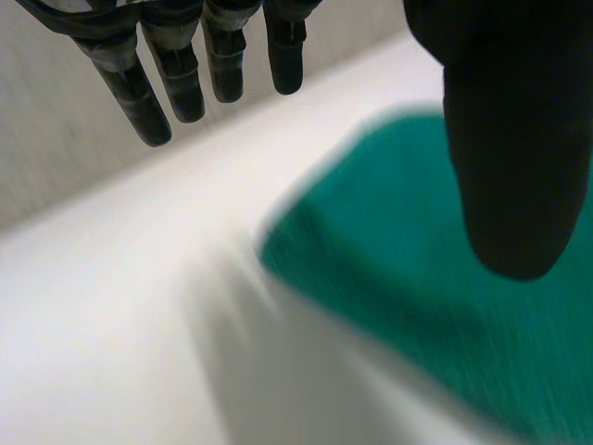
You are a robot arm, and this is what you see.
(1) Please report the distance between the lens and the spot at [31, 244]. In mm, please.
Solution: 505
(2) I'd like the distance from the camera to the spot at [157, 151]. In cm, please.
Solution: 63.6
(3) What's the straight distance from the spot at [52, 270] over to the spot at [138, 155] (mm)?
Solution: 272
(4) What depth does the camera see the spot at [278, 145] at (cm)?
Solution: 51.0
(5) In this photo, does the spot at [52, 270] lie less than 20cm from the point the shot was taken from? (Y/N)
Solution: N.
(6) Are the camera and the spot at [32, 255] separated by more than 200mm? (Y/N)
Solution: Y.
